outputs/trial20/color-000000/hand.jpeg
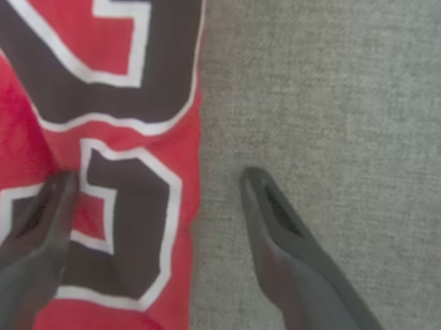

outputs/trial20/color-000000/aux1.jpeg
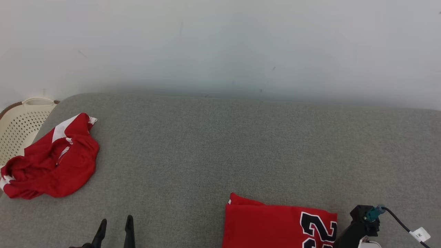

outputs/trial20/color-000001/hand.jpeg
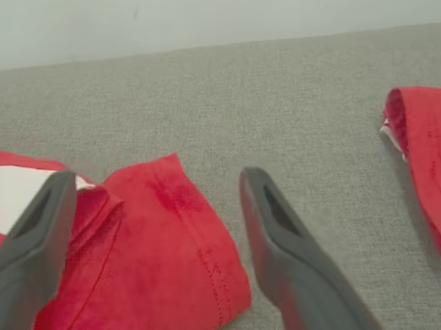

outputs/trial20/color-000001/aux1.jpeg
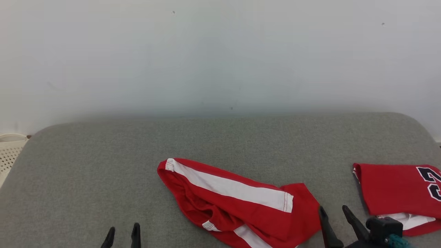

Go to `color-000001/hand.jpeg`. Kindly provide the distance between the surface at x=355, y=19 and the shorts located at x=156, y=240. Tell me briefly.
Looks like 515 millimetres.

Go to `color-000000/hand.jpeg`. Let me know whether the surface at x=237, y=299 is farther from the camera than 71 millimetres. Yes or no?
Yes

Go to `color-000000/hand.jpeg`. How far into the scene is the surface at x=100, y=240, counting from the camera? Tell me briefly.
Maybe 101 millimetres.

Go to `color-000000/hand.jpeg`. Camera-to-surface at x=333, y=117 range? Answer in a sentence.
It's about 98 millimetres away.

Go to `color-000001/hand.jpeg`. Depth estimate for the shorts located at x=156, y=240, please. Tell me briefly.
205 millimetres or so.

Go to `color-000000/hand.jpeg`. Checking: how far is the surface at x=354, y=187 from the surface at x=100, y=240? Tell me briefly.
roughly 63 millimetres

